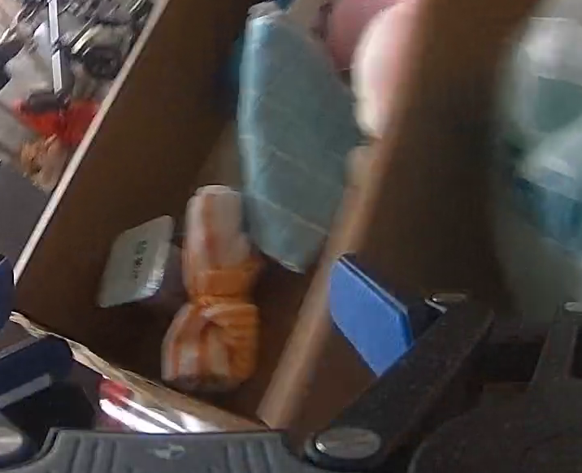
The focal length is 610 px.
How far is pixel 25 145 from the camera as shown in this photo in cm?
227.0

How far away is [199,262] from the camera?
40.1cm

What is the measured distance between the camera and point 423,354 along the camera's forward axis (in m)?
0.085

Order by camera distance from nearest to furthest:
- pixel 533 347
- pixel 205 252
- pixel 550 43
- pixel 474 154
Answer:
pixel 533 347 → pixel 550 43 → pixel 474 154 → pixel 205 252

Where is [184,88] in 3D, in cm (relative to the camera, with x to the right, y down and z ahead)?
(-9.0, -12.6, 50.4)

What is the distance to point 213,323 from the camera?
0.375m

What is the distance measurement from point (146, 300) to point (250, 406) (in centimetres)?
10.9

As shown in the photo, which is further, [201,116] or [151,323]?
[201,116]

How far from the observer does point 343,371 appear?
0.232m

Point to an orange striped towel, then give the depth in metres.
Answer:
(214, 318), 0.376 metres

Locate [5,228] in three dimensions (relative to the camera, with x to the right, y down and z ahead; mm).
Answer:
(-665, -3, 1324)

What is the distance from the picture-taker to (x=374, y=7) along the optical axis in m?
0.450

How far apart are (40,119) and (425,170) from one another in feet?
7.025

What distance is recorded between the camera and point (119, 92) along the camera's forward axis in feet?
1.529

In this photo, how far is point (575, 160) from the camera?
21.1cm

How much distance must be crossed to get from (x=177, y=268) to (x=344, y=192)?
0.125 meters

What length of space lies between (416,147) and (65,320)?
0.299 metres

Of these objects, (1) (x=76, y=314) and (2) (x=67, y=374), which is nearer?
(2) (x=67, y=374)
